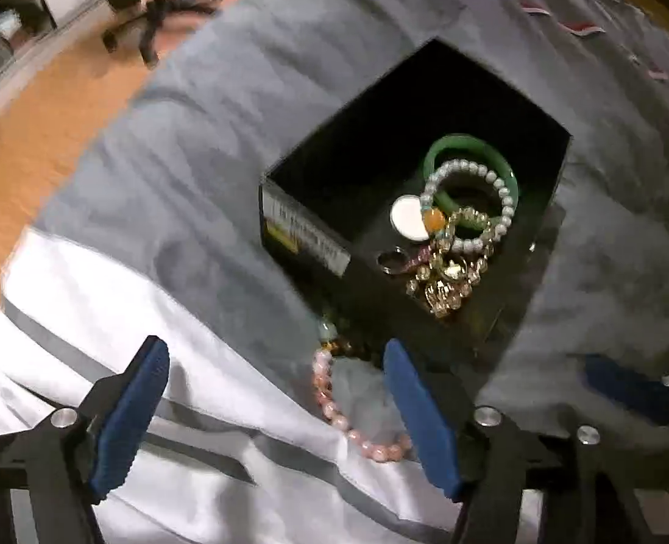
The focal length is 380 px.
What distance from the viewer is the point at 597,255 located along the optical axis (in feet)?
0.77

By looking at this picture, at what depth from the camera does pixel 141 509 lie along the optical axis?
12.8 cm

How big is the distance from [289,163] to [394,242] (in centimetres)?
9.3

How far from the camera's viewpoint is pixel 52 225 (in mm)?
169

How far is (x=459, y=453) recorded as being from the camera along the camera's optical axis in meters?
0.07

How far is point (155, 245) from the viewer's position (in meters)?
0.17

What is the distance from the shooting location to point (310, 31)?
9.23 inches

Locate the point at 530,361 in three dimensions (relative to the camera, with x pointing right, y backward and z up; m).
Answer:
(0.118, -0.199, -0.054)

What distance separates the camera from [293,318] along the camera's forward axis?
19.7 centimetres

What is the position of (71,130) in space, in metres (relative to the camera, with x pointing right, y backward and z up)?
(-0.928, -1.037, 0.508)

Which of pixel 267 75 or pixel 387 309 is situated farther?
pixel 267 75

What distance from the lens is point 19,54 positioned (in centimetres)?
114.3

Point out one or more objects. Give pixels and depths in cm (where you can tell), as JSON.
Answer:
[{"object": "grey quilted bed cover", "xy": [223, 89], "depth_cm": 21.4}, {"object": "black open rectangular cardboard box", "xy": [412, 187], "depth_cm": 24.6}, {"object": "green smooth round bangle", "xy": [470, 150]}, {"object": "small white round disc", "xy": [410, 219], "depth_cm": 23.3}]

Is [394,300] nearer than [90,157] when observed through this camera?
Yes

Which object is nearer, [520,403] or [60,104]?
[520,403]

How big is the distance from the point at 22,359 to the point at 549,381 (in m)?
0.29

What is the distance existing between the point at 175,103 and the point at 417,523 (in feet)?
0.88

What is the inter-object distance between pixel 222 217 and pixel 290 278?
50 mm
